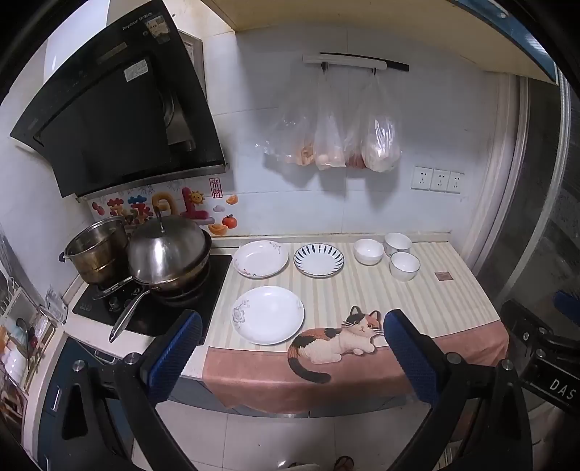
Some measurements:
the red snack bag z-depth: No red snack bag in view.
pixel <269, 152> camera range: 60.7 cm.
pixel <291, 86> observed depth: 54.0 cm.
depth to the striped cloth at pixel <363, 290>: 67.2 cm.
